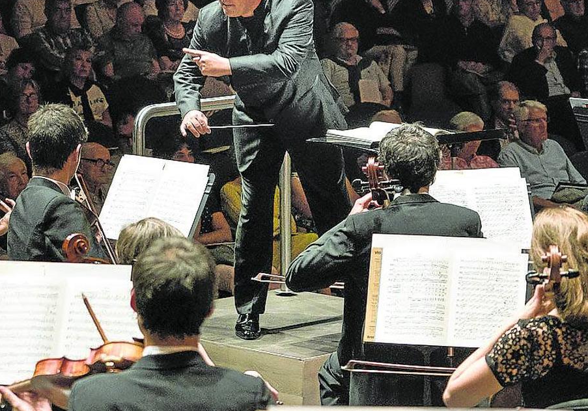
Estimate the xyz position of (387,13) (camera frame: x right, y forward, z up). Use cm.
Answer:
(81, 1813, 167)

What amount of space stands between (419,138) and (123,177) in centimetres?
210

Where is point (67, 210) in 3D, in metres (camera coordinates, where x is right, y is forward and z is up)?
(-0.77, 7.09, -0.02)

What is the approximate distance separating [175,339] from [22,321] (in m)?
1.76

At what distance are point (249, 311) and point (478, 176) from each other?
1.46 m

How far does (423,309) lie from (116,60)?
9077mm

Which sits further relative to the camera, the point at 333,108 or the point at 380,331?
the point at 333,108

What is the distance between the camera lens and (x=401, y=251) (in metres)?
6.60

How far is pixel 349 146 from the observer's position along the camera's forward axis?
8.94m

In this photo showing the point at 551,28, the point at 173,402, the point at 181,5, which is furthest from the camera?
the point at 551,28

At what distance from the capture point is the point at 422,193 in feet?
23.3

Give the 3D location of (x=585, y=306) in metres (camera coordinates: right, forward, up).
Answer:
(0.74, 5.33, -0.26)

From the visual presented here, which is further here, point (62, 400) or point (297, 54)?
point (297, 54)

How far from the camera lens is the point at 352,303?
23.2 ft

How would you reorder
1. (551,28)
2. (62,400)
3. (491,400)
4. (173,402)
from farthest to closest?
(551,28) → (491,400) → (62,400) → (173,402)

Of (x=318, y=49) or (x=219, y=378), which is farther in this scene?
(x=318, y=49)

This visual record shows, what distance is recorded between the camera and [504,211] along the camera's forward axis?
8.56 metres

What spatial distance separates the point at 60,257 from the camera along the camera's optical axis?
708 cm

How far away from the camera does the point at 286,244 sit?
38.8 feet

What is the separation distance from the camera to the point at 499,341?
17.5ft

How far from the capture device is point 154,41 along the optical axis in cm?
1580

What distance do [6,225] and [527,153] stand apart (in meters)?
8.01

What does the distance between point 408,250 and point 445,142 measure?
2.20 m
